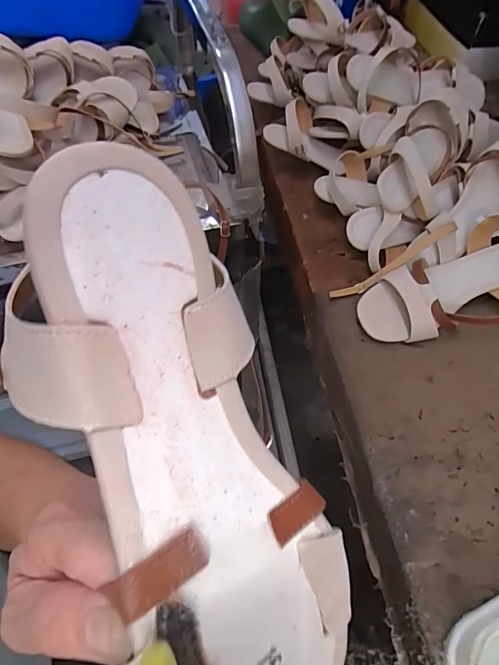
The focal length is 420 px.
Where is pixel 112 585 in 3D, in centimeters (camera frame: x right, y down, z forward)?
(-4.0, 7.6, 12.0)

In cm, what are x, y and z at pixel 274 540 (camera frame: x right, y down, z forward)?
(0.9, 7.2, 13.9)

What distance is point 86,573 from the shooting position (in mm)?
131

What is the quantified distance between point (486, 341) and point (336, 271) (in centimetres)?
19.9

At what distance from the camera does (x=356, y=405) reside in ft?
1.412

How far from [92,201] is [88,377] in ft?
0.168

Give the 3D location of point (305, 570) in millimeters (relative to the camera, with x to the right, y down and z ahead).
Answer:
(20, 88, 148)

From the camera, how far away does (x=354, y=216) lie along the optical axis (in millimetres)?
552

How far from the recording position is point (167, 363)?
0.134 meters

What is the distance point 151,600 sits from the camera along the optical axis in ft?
0.389

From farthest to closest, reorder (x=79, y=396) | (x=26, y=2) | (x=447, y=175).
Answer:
(x=26, y=2) > (x=447, y=175) > (x=79, y=396)

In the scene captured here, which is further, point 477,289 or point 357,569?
point 357,569

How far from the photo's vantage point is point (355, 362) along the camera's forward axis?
18.12 inches

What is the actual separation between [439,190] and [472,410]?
12.29 inches

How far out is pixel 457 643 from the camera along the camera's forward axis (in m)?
0.299

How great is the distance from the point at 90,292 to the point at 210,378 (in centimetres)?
4.7

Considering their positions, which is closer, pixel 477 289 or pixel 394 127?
pixel 477 289

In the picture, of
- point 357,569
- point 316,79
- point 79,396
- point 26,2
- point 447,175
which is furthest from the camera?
point 357,569

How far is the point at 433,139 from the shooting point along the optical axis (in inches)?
21.47

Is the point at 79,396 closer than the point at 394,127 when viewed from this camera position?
Yes

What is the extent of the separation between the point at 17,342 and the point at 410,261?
48.2cm

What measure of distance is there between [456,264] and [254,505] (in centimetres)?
47.8

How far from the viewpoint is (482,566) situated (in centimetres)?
34.4
